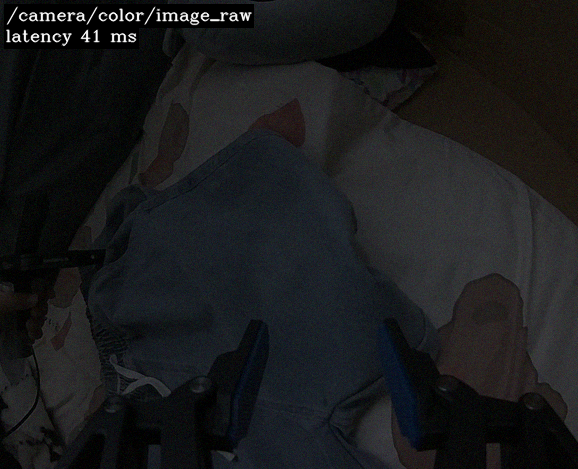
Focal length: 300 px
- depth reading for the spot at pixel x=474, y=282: 24.0 cm
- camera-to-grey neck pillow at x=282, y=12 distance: 26.3 cm
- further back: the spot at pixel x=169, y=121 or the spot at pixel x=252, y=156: The spot at pixel x=169, y=121
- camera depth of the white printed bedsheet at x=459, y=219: 26.2 cm
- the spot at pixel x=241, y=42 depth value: 28.3 cm
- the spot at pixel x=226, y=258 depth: 26.6 cm
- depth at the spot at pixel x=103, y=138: 40.7 cm
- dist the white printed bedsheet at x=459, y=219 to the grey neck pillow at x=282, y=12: 28.8 cm
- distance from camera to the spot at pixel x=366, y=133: 31.0 cm
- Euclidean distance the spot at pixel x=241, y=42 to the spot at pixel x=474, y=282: 34.7 cm
